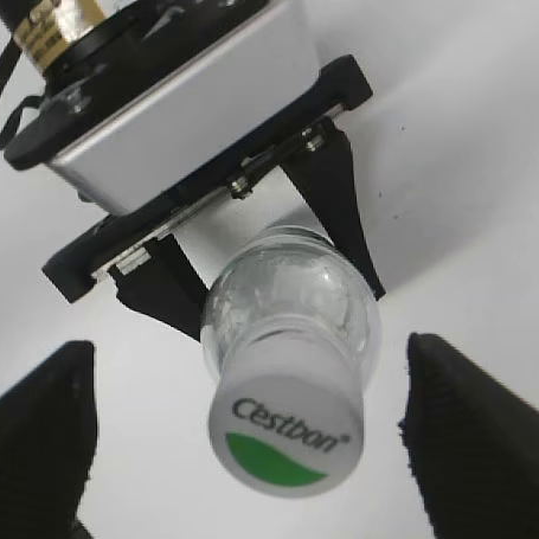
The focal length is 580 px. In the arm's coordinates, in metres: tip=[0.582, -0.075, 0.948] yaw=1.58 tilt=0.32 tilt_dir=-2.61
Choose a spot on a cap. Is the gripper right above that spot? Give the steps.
Cap: pixel (283, 444)
Spot straight below the gripper: (251, 384)
Gap right in the image: about 0.008 m
Gap up in the image: about -0.009 m
Image right, in the arm's axes = (cos(yaw), sin(yaw)) = (cos(1.58), sin(1.58)) = (-0.009, 1.000)
Image up, in the arm's axes = (-sin(yaw), cos(yaw)) = (-1.000, -0.009)
Move = gap right * image right + gap up * image up = 0.008 * (-0.009, 1.000) + (-0.009) * (-1.000, -0.009) = (0.009, 0.008) m
Goal = tip + move = (0.582, -0.075) + (0.009, 0.008) = (0.591, -0.067) m
Distance to move = sqrt(0.009^2 + 0.008^2) = 0.012 m
Lined up (within 0.02 m)? 0.012 < 0.02, so yes
